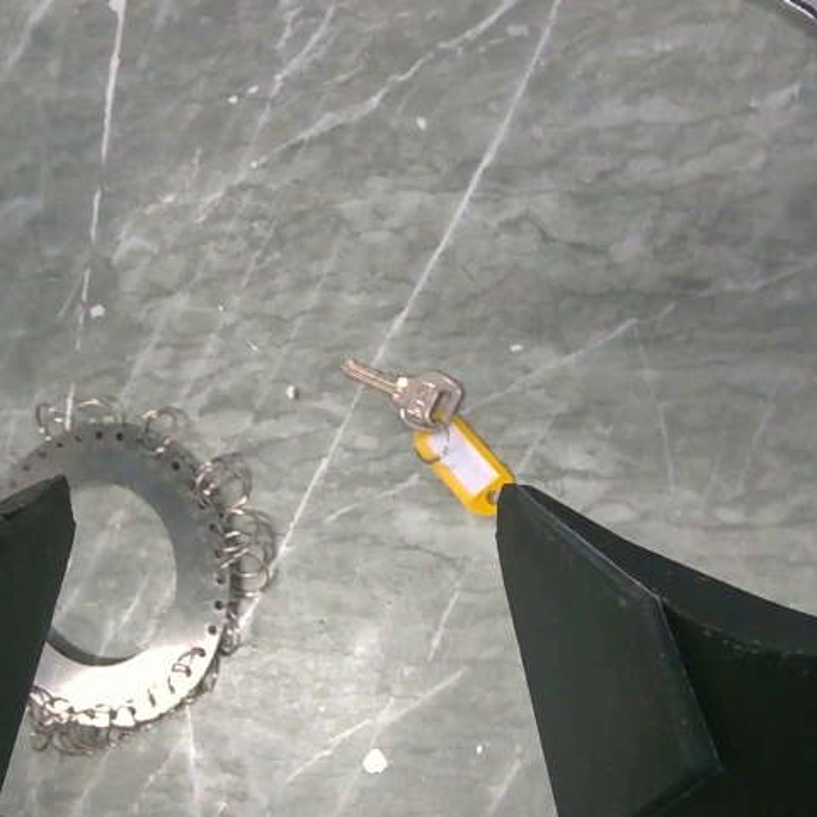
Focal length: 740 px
would 20 cm of forward travel leave the gripper short of the key seen at (411, 394)
No
How far left or right should I steer the arm to line up with the yellow-orange tag seen at (463, 463)? Measure in cm.
Right by 6.7 cm
Determine the axial distance between the fingertips and the yellow-orange tag seen at (463, 463). Measure in cm.
9.5 cm
